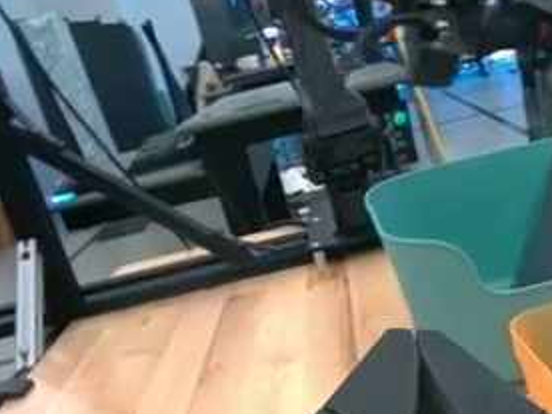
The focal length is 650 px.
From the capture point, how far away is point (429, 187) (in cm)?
52.7

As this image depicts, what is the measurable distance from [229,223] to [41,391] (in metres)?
0.653

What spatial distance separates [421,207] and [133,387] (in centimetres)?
29.5

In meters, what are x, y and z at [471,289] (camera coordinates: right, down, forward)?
(0.117, 0.049, 0.374)

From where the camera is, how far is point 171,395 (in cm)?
54.5

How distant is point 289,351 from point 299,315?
7.4 cm

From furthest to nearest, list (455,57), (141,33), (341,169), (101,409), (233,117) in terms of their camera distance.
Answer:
1. (141,33)
2. (233,117)
3. (341,169)
4. (101,409)
5. (455,57)

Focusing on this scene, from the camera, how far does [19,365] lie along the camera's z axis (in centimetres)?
70.1

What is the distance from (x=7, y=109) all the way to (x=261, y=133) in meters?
0.479

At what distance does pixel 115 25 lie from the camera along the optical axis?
4988 mm

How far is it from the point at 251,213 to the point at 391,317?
694mm

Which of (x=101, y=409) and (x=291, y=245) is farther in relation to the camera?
(x=291, y=245)

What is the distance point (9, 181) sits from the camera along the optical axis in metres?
0.764

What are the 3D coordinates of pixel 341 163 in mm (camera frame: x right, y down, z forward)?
(76, -50, 739)

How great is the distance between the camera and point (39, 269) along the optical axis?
769 millimetres

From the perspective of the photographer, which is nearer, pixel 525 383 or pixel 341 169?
pixel 525 383

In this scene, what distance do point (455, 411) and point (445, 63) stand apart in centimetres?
44.4

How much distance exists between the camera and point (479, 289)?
0.373m

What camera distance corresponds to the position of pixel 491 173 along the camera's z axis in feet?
1.725

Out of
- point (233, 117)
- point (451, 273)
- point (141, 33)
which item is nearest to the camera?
point (451, 273)

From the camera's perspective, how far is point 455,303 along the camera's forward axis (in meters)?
0.379

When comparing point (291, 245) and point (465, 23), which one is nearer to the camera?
point (465, 23)

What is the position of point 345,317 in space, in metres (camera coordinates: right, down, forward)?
(0.065, 0.102, 0.593)
